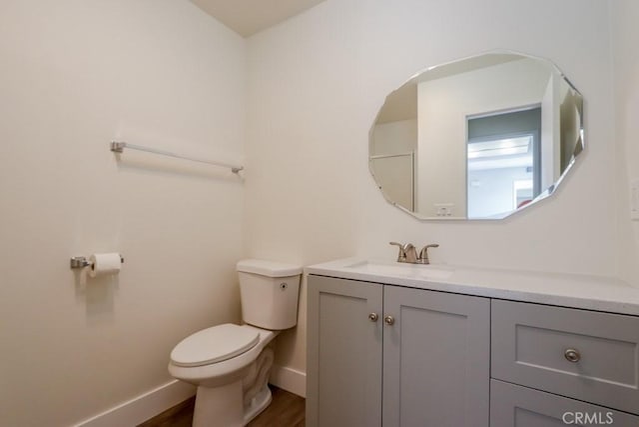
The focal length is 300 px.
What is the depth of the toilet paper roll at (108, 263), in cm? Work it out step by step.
Opposite edges: (90, 265), (123, 262)
Physical span: about 14.7 cm
Span in the image = sqrt((123 - 90)^2 + (265 - 262)^2) = 33 px
Distance from the camera = focal length * physical span / span in the image = 300 * 14.7 / 33 = 133.6 cm
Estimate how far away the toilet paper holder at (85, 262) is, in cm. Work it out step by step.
Opposite edges: (69, 263), (124, 261)
Physical span: about 24.4 cm
Span in the image = sqrt((124 - 69)^2 + (263 - 261)^2) = 55 px
Distance from the camera = focal length * physical span / span in the image = 300 * 24.4 / 55 = 133.1 cm
